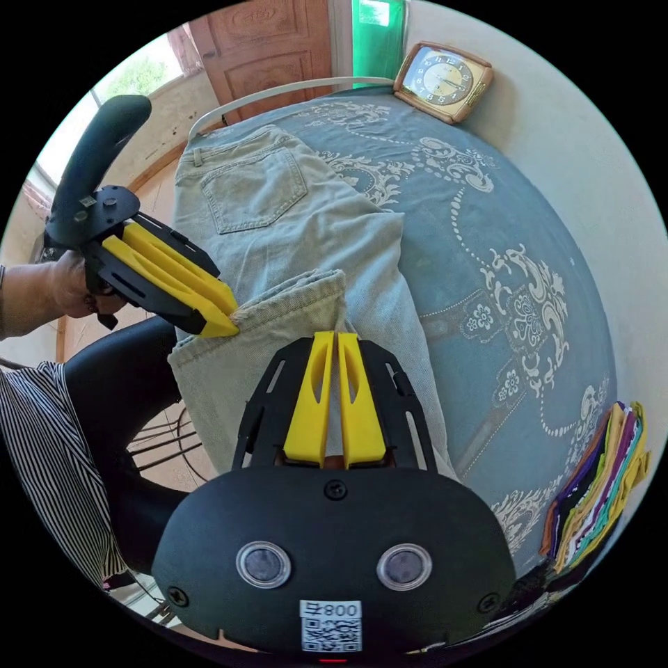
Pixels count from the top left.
The spot at pixel x=275, y=223 farther than the spot at pixel x=403, y=357 by? A rough figure will do.
2 inches
The spot at pixel x=470, y=264 farther than the spot at pixel x=501, y=427 by? A rough figure will do.
2 inches
Could you tell me how far apart the spot at pixel x=403, y=357 and the spot at pixel x=501, y=427 really are? A rough figure will do.
9 inches
Is the spot at pixel x=301, y=216 less than 20 inches out from the lens?
yes
For this image, determine the depth of the spot at pixel x=465, y=402. A rough figure will do.
10 inches
Give the depth of the spot at pixel x=479, y=446 relative to the camera. A rough figure will do.
9 inches
what's the real distance the spot at pixel x=275, y=223 to the spot at pixel x=301, y=216
A rough figure will do.
2 inches
